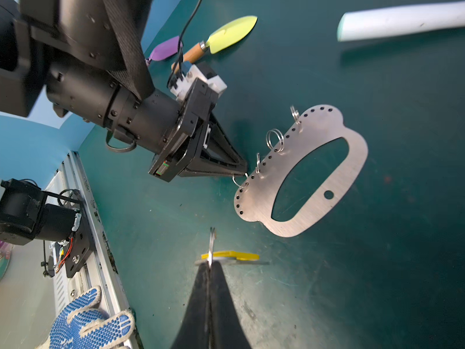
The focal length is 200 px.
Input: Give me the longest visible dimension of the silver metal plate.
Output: about 12.4 centimetres
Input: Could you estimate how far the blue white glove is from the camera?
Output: about 26.5 centimetres
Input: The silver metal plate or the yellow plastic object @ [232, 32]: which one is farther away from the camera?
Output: the yellow plastic object
